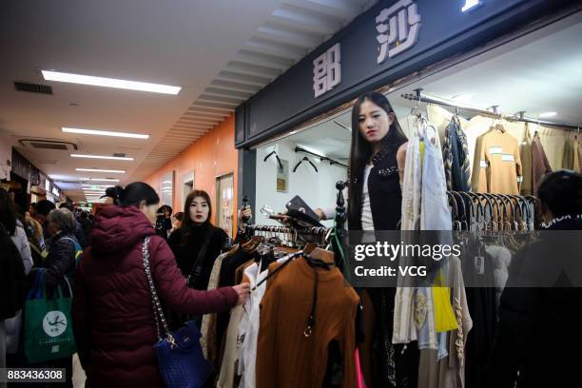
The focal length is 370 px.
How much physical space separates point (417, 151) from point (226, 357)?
164 cm

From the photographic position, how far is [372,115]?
87.9 inches

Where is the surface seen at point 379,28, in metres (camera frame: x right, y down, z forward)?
(0.63, -1.17, 2.60)

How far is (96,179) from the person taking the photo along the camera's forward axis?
1555 centimetres

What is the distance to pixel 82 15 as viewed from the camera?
108 inches

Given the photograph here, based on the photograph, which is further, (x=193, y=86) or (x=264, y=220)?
(x=264, y=220)

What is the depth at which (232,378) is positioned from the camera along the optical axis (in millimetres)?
2205

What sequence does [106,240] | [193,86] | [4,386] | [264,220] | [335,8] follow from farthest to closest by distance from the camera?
[264,220] > [193,86] > [335,8] > [4,386] > [106,240]

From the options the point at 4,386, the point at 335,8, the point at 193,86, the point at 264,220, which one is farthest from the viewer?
the point at 264,220

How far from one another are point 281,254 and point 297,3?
197 centimetres

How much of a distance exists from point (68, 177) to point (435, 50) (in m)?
16.0

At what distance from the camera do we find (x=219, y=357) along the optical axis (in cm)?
240

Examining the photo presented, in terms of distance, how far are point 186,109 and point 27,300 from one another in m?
3.44

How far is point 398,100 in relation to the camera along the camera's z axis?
12.6 ft

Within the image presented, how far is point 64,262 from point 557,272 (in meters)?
3.16

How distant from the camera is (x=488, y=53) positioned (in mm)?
1987

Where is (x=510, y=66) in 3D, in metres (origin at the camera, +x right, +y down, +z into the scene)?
(1.86, -1.08, 3.12)

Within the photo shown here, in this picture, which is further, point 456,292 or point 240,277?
point 240,277

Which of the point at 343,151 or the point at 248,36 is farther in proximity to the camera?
the point at 343,151

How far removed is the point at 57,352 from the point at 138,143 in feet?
18.5

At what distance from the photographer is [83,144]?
7.69m

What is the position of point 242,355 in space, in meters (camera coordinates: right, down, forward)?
(-0.26, 0.86, 1.98)

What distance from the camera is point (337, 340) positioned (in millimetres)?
1536
